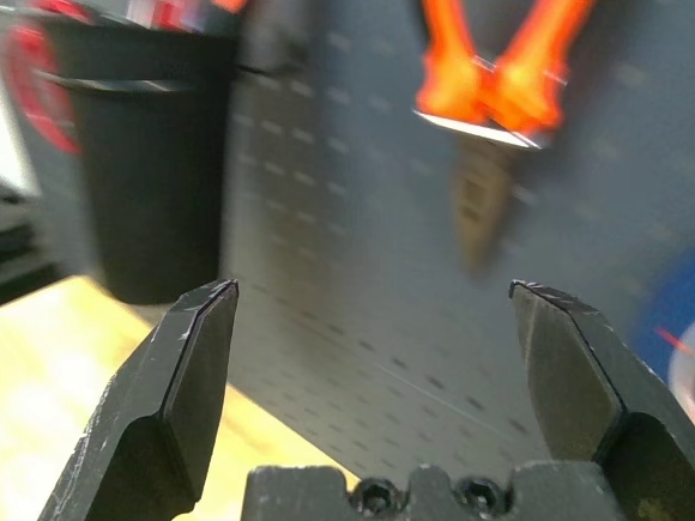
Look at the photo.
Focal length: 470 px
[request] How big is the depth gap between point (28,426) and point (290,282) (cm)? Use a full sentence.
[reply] Taking point (290,282) as the reference, point (28,426) is farther away by 7.7 cm.
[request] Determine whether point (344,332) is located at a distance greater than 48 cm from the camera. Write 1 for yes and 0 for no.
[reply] 0
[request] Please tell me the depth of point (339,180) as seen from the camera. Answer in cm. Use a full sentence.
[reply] The camera is separated from point (339,180) by 26.0 cm.
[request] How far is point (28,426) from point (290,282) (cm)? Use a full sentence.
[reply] The actual distance between point (28,426) and point (290,282) is close to 28.5 cm.
